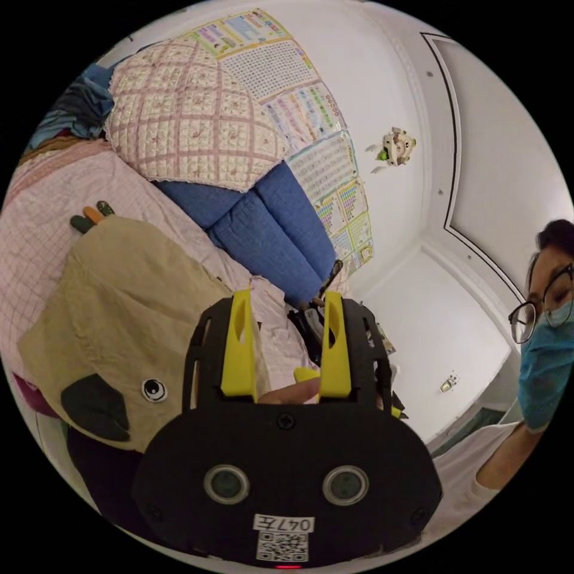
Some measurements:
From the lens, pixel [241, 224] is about 0.87 m away.
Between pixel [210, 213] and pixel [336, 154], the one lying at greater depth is pixel [336, 154].
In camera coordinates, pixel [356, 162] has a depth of 1.36 m.
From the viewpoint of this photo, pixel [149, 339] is 0.25 m away.
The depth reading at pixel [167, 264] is 0.42 m.
